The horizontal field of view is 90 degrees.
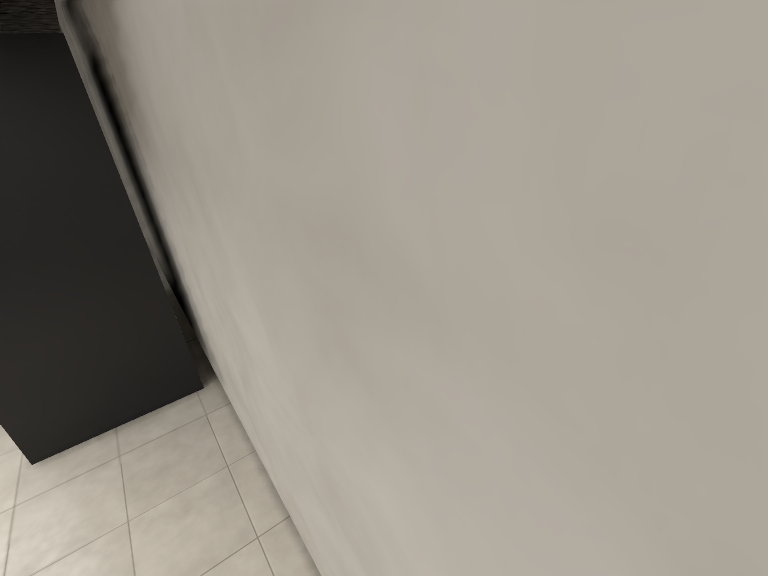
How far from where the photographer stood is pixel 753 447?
143mm

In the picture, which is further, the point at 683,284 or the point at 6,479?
the point at 6,479

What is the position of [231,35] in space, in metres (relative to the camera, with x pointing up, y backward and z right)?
(0.270, -0.414, -0.163)

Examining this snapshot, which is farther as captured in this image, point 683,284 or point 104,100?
point 104,100

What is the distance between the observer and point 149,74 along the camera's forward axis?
2.894 ft

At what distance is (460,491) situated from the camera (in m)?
0.34

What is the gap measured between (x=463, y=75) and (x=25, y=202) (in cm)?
223.7

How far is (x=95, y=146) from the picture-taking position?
1780mm

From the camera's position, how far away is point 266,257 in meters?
0.60

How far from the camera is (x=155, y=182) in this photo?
5.238 ft

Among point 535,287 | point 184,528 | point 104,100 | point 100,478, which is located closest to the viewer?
point 535,287

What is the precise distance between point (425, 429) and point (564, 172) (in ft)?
0.86

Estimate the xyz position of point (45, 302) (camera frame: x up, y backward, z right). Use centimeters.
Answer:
(-7.0, -187.2, -164.0)

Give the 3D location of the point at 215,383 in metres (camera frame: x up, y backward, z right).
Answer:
(-0.631, -2.554, -1.114)

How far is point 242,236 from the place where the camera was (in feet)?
2.23

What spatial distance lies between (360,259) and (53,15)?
3.09 meters

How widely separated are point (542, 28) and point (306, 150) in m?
0.25

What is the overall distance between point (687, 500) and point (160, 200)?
1934 mm

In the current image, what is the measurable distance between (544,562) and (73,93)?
7.466 feet

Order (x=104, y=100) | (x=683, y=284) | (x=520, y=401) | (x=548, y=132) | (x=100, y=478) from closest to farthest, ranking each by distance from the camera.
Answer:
(x=683, y=284), (x=548, y=132), (x=520, y=401), (x=100, y=478), (x=104, y=100)

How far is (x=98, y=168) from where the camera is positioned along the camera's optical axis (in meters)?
1.81

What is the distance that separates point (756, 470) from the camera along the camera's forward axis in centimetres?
14.4

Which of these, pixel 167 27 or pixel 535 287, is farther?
pixel 167 27
